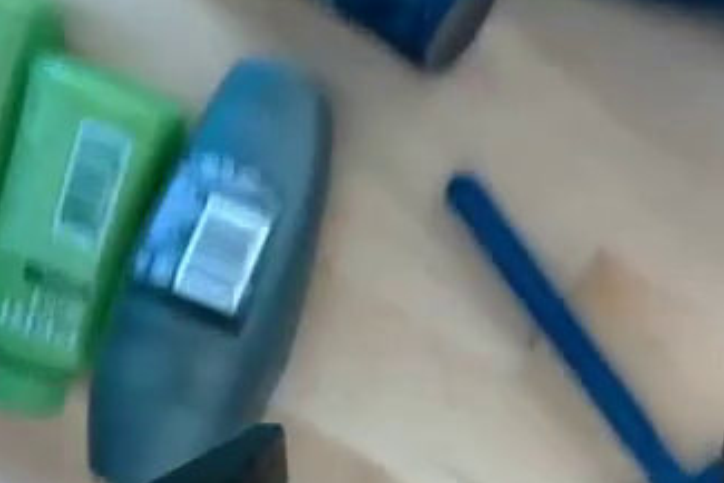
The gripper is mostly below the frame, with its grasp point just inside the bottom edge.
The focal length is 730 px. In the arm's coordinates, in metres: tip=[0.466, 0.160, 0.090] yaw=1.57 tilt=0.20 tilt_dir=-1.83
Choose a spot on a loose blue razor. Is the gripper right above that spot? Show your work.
Loose blue razor: at (589, 366)
Going straight down, the gripper lands at: (557, 317)
Offset right in the image ≈ 0.009 m
Offset up in the image ≈ -0.012 m
Image right, in the arm's axes = (cos(yaw), sin(yaw)) = (cos(1.57), sin(1.57)) = (0.001, 1.000)
Image up, in the arm's axes = (-sin(yaw), cos(yaw)) = (-1.000, 0.001)
Move = offset right · image right + offset up · image up = 0.009 · (0.001, 1.000) + (-0.012) · (-1.000, 0.001) = (0.012, 0.009) m
Target = tip + move = (0.466, 0.160) + (0.012, 0.009) = (0.478, 0.169) m
Length of the move = √(0.012² + 0.009²) = 0.015 m
Lined up (within 0.02 m)? 0.015 < 0.02, so yes
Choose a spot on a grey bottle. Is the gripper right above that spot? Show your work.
Grey bottle: at (197, 265)
Going straight down, the gripper lands at: (557, 317)
Offset right in the image ≈ -0.085 m
Offset up in the image ≈ 0.015 m
Image right, in the arm's axes = (cos(yaw), sin(yaw)) = (cos(1.57), sin(1.57)) = (0.001, 1.000)
Image up, in the arm's axes = (-sin(yaw), cos(yaw)) = (-1.000, 0.001)
Move = offset right · image right + offset up · image up = -0.085 · (0.001, 1.000) + 0.015 · (-1.000, 0.001) = (-0.015, -0.085) m
Target = tip + move = (0.466, 0.160) + (-0.015, -0.085) = (0.451, 0.075) m
Length of the move = √((-0.015)² + (-0.085)²) = 0.086 m
Lined up (within 0.02 m)? 0.086 ≥ 0.02, so no
